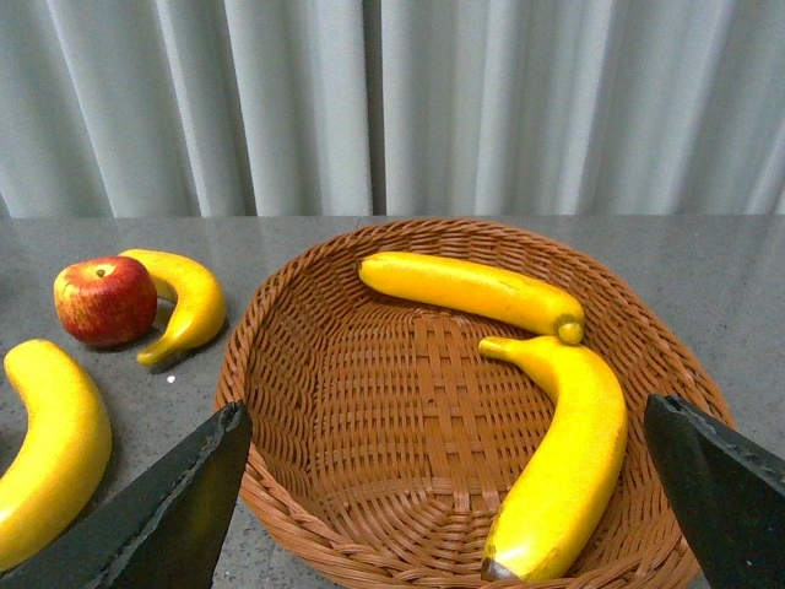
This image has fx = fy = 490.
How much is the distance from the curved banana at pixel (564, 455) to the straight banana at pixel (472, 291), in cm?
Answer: About 17.2 cm.
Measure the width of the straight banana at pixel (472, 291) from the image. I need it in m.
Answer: About 0.039 m.
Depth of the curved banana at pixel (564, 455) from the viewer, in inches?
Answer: About 9.0 in.
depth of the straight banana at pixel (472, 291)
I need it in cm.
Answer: About 38.0 cm.
